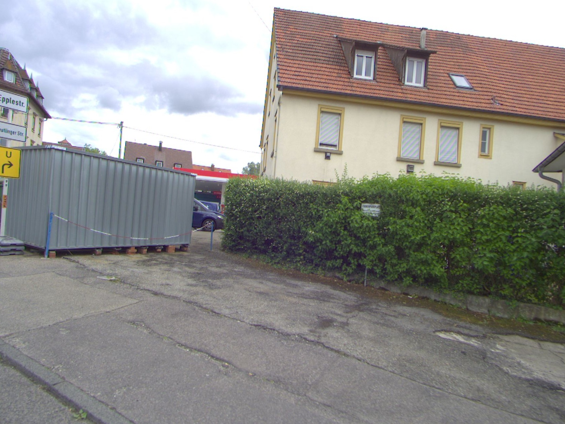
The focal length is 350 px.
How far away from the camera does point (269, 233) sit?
33.4 ft

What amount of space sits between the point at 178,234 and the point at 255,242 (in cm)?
234

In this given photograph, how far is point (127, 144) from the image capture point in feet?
216

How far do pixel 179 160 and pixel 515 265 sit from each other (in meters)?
66.8

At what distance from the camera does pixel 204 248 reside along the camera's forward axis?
1119cm

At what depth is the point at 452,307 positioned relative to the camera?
23.7 feet

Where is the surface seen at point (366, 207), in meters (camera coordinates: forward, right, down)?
(8.61, 2.05, -0.09)

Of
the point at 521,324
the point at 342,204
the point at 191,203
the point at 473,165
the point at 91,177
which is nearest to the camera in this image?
the point at 521,324

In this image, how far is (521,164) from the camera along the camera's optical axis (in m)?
15.8

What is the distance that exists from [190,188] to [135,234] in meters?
2.25

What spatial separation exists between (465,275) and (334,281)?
9.38 ft

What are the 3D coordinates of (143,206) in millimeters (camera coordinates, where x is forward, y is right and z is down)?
(8802, -3565, -132)

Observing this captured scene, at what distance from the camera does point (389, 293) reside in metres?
7.99

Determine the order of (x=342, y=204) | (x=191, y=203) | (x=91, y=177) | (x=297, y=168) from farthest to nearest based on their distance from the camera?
(x=297, y=168)
(x=191, y=203)
(x=342, y=204)
(x=91, y=177)

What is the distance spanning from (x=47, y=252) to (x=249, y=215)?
5.35 metres

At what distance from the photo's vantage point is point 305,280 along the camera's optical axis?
832cm

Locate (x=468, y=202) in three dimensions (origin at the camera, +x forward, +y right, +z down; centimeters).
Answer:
(738, 386, -18)

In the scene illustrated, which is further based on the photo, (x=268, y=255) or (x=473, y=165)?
(x=473, y=165)

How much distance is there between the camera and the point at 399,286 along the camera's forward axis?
804 cm

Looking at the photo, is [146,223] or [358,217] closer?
[358,217]

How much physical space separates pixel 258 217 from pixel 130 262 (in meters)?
4.01

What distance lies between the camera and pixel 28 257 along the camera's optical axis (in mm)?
6801
